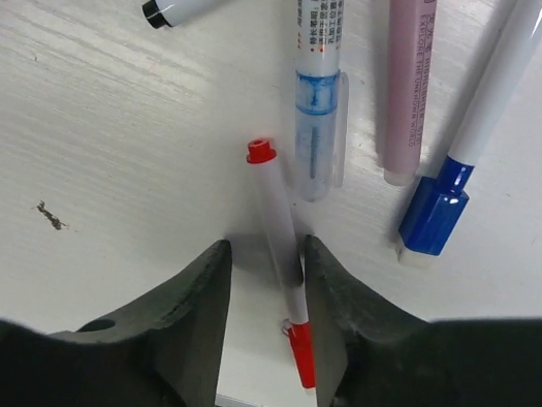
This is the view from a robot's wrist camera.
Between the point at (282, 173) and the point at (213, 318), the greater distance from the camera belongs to the point at (282, 173).
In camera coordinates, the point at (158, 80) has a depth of 5 inches.
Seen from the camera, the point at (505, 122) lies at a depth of 5 inches.
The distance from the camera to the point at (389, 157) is 5 inches.
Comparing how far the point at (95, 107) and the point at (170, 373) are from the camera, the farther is the point at (95, 107).
